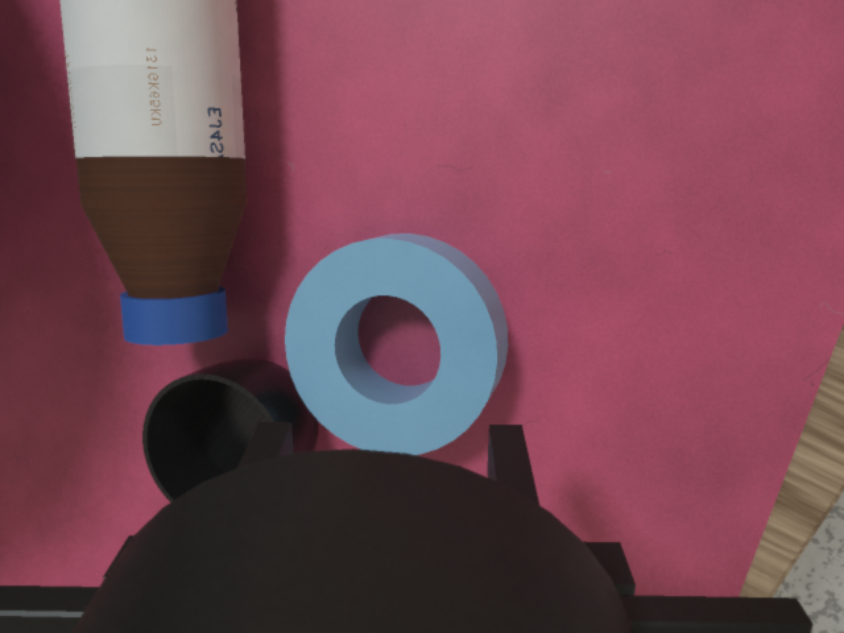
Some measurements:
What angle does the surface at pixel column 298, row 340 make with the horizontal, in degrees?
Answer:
0 degrees.
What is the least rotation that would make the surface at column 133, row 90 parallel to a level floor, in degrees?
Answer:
20 degrees.
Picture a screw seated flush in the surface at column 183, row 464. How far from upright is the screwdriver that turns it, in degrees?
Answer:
87 degrees.
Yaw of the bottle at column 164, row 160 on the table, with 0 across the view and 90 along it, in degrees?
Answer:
90 degrees.
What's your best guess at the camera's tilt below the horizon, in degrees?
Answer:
71 degrees.
